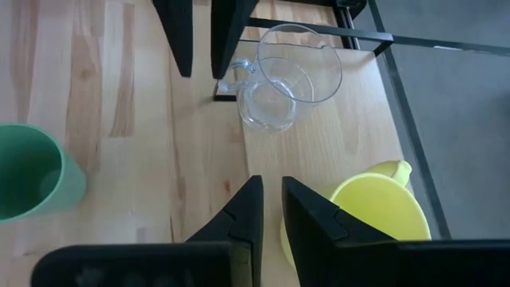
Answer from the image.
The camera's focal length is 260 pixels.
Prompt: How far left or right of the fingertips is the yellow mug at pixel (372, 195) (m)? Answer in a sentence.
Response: The horizontal offset in the image from the tool tip to the yellow mug at pixel (372, 195) is 0.078 m right.

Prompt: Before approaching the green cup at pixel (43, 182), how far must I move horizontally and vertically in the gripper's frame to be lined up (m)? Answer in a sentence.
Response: To line the gripper up with the green cup at pixel (43, 182) in its own frame, it should move 0.276 m left and 0.106 m down.

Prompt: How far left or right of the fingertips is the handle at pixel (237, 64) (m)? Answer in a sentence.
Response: The horizontal offset in the image from the tool tip to the handle at pixel (237, 64) is 0.028 m left.

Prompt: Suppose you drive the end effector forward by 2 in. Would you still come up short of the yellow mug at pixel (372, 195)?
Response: Yep

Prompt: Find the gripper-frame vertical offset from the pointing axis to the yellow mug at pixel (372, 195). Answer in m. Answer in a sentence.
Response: In the tool frame, the vertical correction needed to align with the yellow mug at pixel (372, 195) is 0.049 m down.

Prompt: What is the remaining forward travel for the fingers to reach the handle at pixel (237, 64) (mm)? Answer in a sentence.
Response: In the pointing direction, the distance still to close between the jaws and the handle at pixel (237, 64) is 194 mm.

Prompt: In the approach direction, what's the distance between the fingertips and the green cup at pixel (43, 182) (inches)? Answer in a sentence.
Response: For the fingertips to be even with the green cup at pixel (43, 182), the arm must advance 7.4 in.

